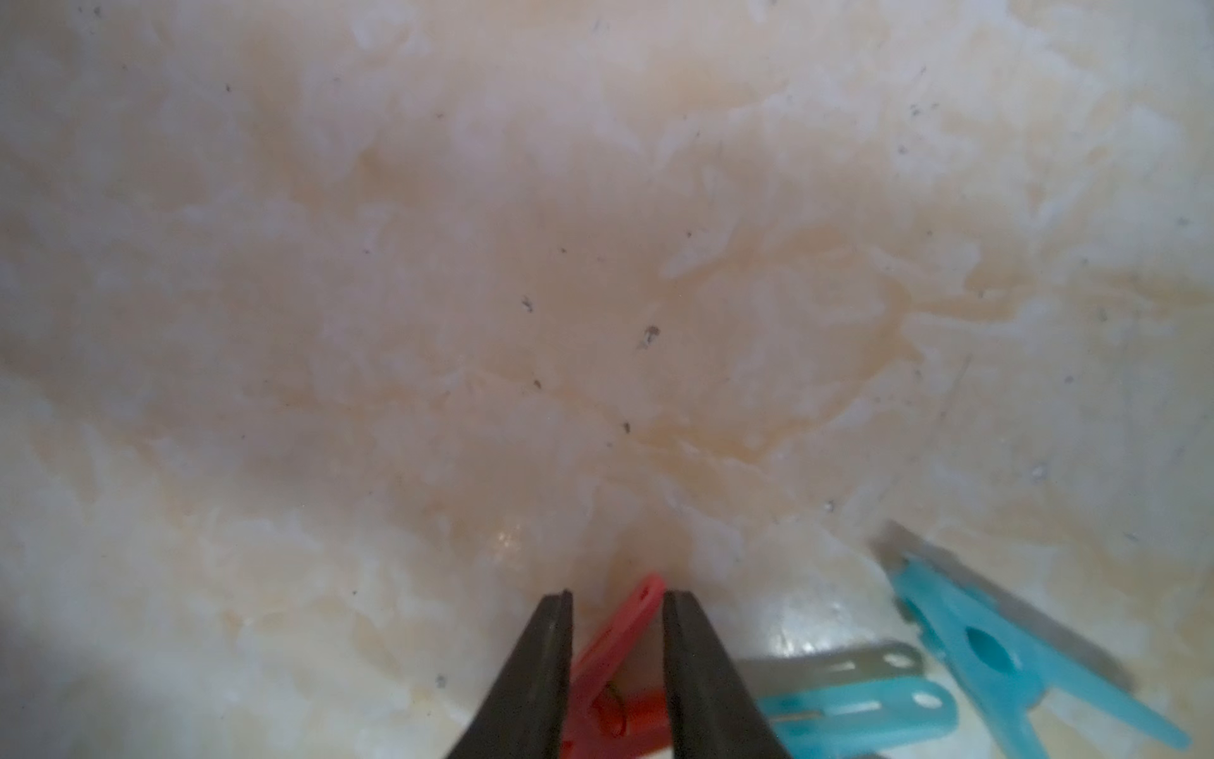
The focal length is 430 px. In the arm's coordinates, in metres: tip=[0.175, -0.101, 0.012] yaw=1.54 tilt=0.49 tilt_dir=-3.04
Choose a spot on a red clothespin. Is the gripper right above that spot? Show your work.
Red clothespin: at (613, 728)
Spot straight below the gripper: (616, 597)
Error right in the picture ~ -0.001 m
Error up in the picture ~ -0.029 m
Picture right, in the arm's axes = (cos(yaw), sin(yaw)) = (cos(1.54), sin(1.54)) = (0.031, 1.000)
Picture up, in the arm's axes = (-sin(yaw), cos(yaw)) = (-1.000, 0.031)
Move = error right * picture right + error up * picture up = -0.001 * (0.031, 1.000) + (-0.029) * (-1.000, 0.031) = (0.029, -0.002) m
New position = tip + move = (0.175, -0.101) + (0.029, -0.002) = (0.204, -0.103) m
Distance to move = sqrt(0.029**2 + (-0.002)**2) = 0.029 m
Lined up (within 0.02 m)? 0.029 >= 0.02, so no
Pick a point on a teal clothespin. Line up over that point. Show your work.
Teal clothespin: at (1005, 665)
Spot straight below the gripper: (616, 597)
Error right in the picture ~ 0.079 m
Error up in the picture ~ -0.006 m
Picture right, in the arm's axes = (cos(yaw), sin(yaw)) = (cos(1.54), sin(1.54)) = (0.031, 1.000)
Picture up, in the arm's axes = (-sin(yaw), cos(yaw)) = (-1.000, 0.031)
Move = error right * picture right + error up * picture up = 0.079 * (0.031, 1.000) + (-0.006) * (-1.000, 0.031) = (0.008, 0.079) m
New position = tip + move = (0.175, -0.101) + (0.008, 0.079) = (0.183, -0.022) m
Distance to move = sqrt(0.008**2 + 0.079**2) = 0.079 m
Lined up before moving (within 0.02 m)? 0.079 >= 0.02, so no
